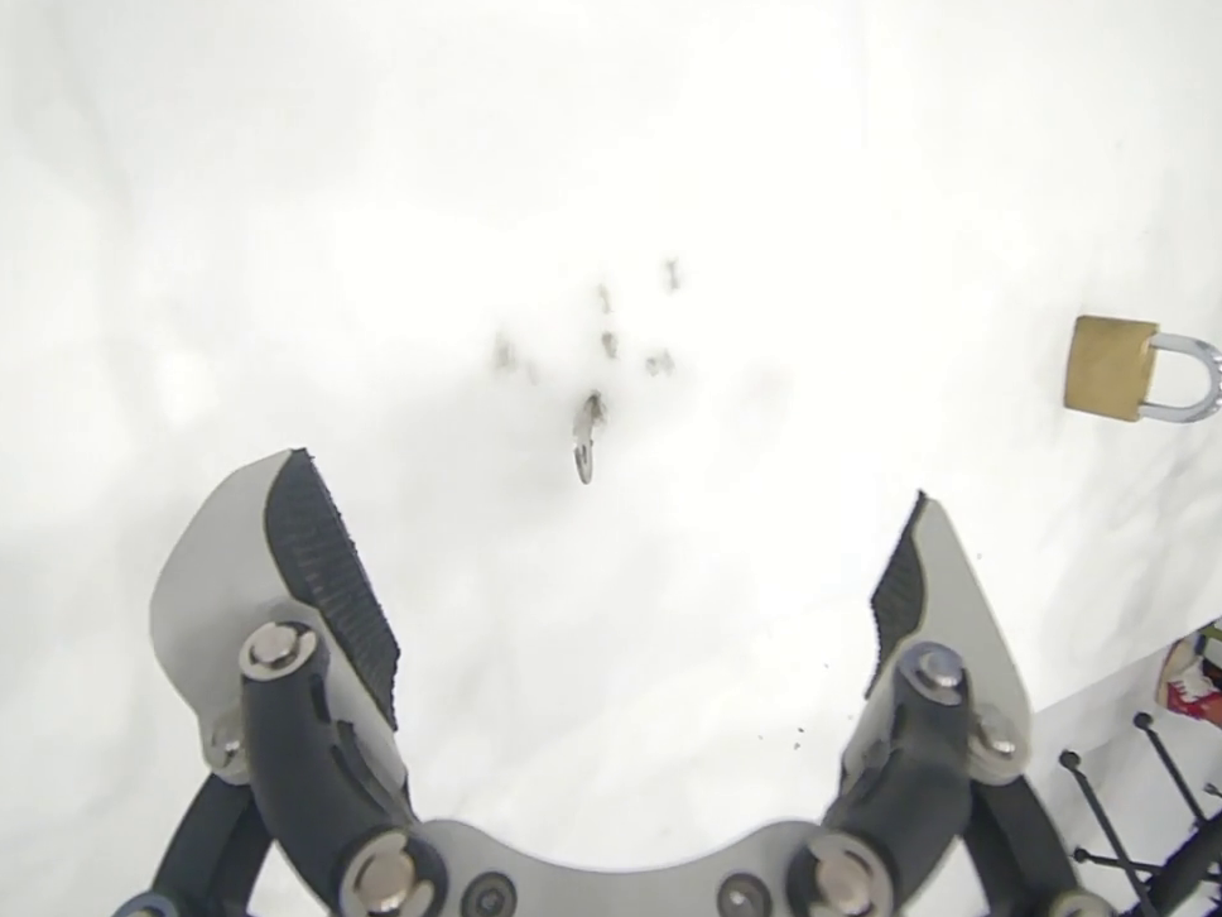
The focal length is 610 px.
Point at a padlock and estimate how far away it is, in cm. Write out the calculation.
Pixel: (1114, 354)
Edges: (1144, 417), (1155, 325)
Span in pixels = √((1155 - 1144)² + (417 - 325)²) = 93 px
Real span ≈ 4.0 cm
Distance from the camera = focal length · real span / span in pixels = 610 · 4.0 / 93 = 26.2 cm
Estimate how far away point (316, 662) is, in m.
0.08
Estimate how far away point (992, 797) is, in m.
0.08
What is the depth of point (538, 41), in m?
0.15
